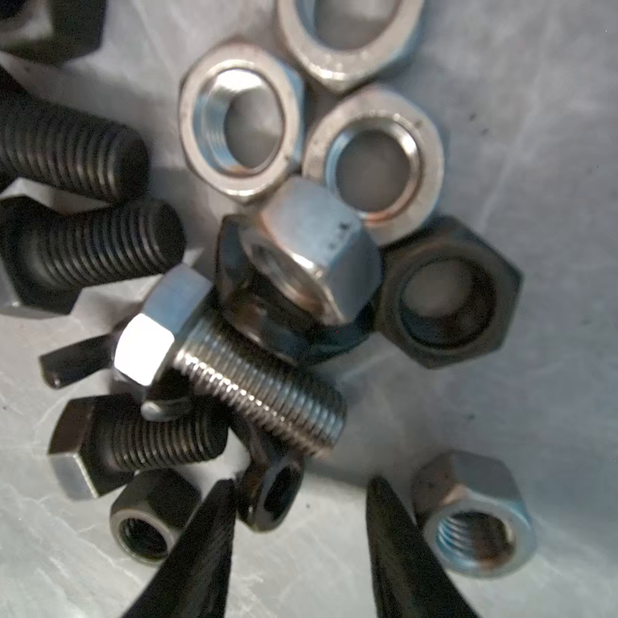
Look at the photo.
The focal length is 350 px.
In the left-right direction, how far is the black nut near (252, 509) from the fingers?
Relative to the jaws, the side-to-side position of the black nut near (252, 509) is 10 mm to the left.
